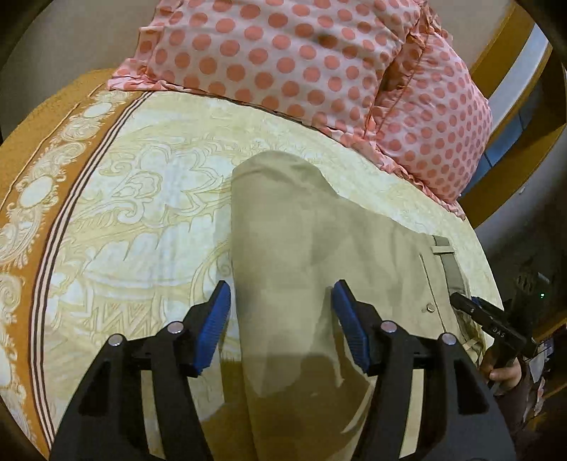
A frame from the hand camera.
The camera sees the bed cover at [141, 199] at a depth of 147 millimeters.
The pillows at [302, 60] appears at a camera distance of 266 millimeters.
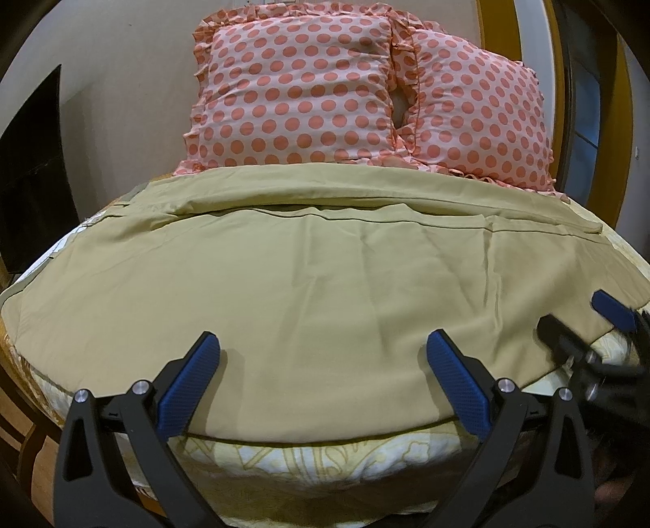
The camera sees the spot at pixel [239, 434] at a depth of 78 millimeters.
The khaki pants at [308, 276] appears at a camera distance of 163 millimeters.
